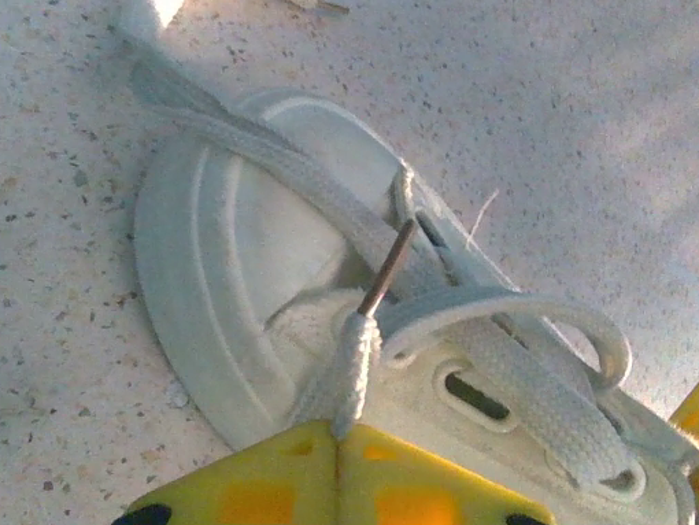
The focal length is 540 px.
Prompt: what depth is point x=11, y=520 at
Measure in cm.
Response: 13.1 centimetres.

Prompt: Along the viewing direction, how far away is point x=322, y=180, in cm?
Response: Depth: 13.6 centimetres.

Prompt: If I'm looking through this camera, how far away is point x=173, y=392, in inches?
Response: Estimated at 6.3 inches.

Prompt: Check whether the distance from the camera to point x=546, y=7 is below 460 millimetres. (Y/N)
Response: Y

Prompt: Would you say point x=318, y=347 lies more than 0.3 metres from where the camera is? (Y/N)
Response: N

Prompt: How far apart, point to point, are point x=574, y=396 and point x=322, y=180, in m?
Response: Somewhere around 0.080 metres.

